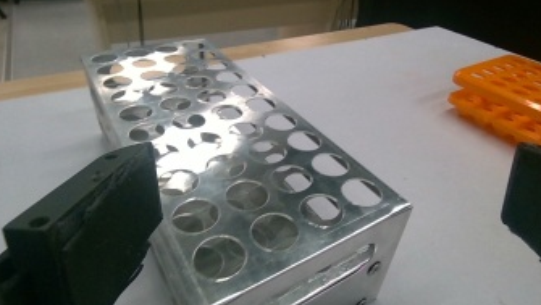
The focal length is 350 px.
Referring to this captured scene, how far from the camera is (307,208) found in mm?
151

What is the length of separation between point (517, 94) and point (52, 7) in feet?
12.059

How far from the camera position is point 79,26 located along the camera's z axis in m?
2.698

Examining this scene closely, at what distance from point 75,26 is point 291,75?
2823mm

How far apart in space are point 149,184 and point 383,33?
2.265 ft

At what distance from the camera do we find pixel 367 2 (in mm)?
1479

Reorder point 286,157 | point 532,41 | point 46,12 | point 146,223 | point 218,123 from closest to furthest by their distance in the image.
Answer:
point 146,223, point 286,157, point 218,123, point 532,41, point 46,12

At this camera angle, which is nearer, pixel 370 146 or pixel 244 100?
pixel 244 100

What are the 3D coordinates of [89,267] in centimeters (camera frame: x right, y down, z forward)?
(-3.2, 2.1, 6.5)

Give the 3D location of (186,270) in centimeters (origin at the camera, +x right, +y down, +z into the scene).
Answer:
(-2.9, 4.2, 12.6)

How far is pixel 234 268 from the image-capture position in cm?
12.5

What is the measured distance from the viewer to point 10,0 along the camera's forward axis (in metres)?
3.176

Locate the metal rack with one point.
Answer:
(234, 181)

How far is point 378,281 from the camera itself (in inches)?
7.16

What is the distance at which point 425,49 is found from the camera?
0.552 metres

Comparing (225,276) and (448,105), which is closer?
(225,276)

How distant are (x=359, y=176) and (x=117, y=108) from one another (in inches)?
5.80

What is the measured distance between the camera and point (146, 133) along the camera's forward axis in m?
0.194
